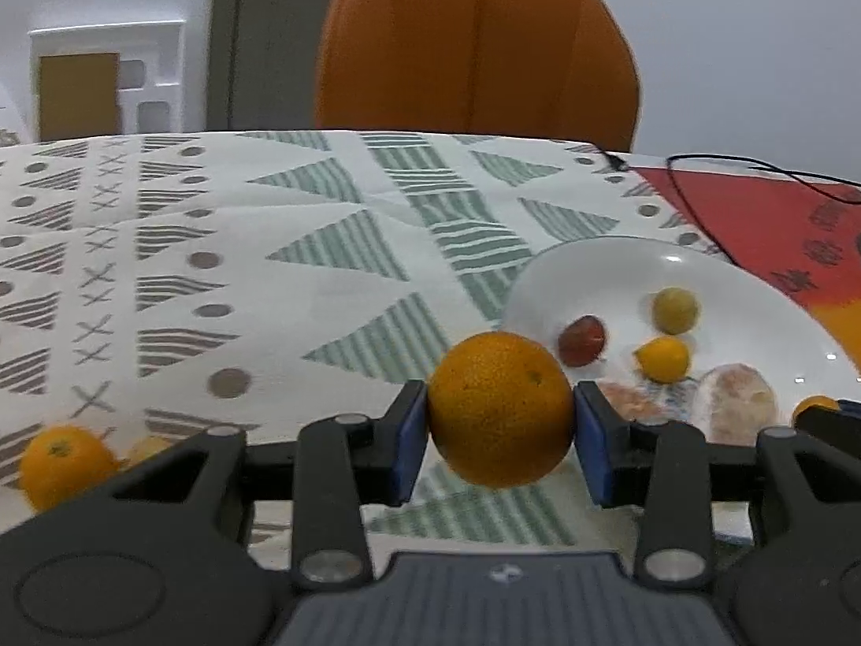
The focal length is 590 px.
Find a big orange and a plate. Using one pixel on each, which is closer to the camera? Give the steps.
Big orange: pixel (501, 408), depth ≈ 13.2 cm
Plate: pixel (771, 309), depth ≈ 33.8 cm
Comparison: 13.2 < 33.8
Answer: big orange
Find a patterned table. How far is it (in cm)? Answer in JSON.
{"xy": [116, 240], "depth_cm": 28.8}
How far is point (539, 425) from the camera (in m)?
0.133
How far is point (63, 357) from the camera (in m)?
0.209
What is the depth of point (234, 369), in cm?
23.8
